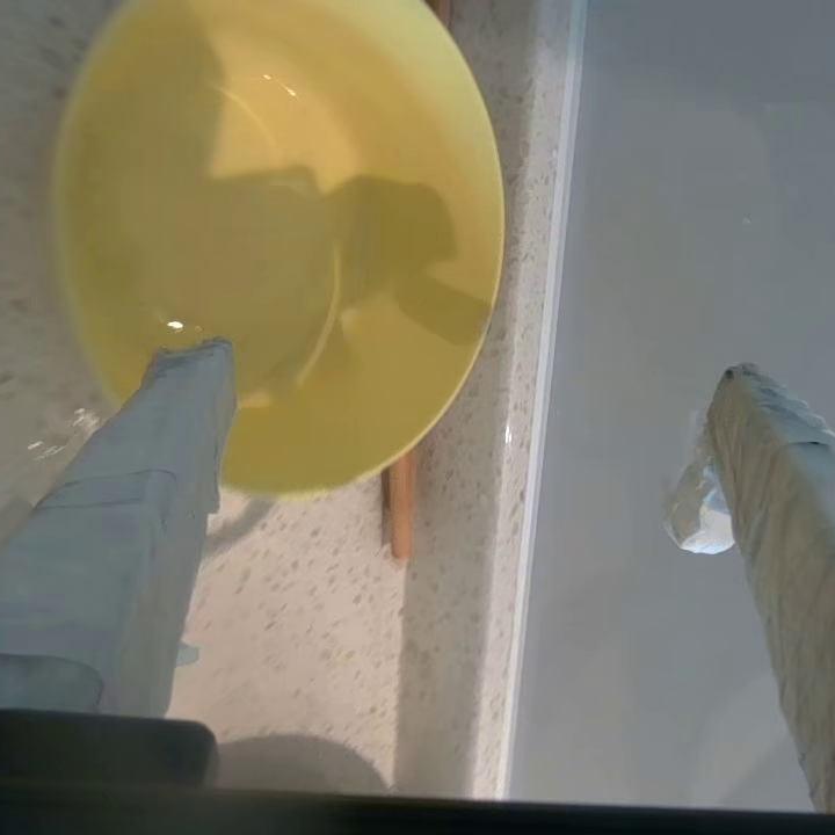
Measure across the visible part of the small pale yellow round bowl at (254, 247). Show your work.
True size: about 11.9 cm
Opposite edges: (57, 247), (501, 247)
Size in the image = 501 - 57 = 444 px
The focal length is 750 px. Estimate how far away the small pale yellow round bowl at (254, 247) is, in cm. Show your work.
Depth = focal length * true size / size in the image = 750 * 11.9 / 444 = 20.1 cm
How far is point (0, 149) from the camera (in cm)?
17.1
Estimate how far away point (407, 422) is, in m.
0.213
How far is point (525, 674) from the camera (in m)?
0.301
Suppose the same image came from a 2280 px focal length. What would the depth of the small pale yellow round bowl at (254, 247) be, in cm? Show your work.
Depth = focal length * true size / size in the image = 2280 * 11.9 / 444 = 61.1 cm
